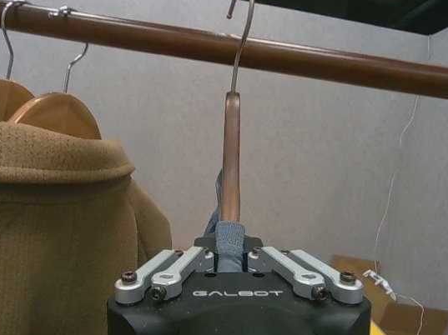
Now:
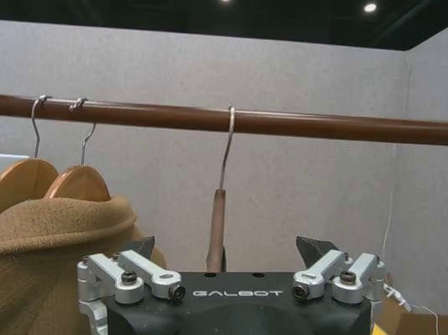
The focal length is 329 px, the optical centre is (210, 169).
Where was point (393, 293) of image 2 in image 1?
[380, 282]
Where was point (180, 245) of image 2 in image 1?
[172, 214]
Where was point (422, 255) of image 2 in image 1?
[415, 247]
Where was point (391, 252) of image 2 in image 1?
[384, 240]
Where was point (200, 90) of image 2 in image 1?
hidden
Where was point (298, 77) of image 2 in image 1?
hidden
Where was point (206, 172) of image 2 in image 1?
[206, 143]
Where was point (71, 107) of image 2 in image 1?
[51, 14]
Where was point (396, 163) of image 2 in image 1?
[401, 153]
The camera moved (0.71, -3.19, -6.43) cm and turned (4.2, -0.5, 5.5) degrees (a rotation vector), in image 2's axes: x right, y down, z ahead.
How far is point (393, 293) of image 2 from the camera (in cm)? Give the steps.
Same point in image 1: (380, 282)
Lens distortion: small
With the camera's turn undone = (380, 282) rotated by (-4.2, 0.5, -5.5) degrees = (400, 293)
Shift in x = 400 - 393 = 7 px, too small to triangulate
Depth ≈ 179.7 cm
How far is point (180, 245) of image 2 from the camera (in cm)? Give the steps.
Same point in image 1: (172, 214)
Lens distortion: small
With the camera's turn undone = (172, 214) rotated by (-4.2, 0.5, -5.5) degrees = (180, 242)
Shift in y = 242 - 245 = -3 px, too small to triangulate
Depth ≈ 204.1 cm
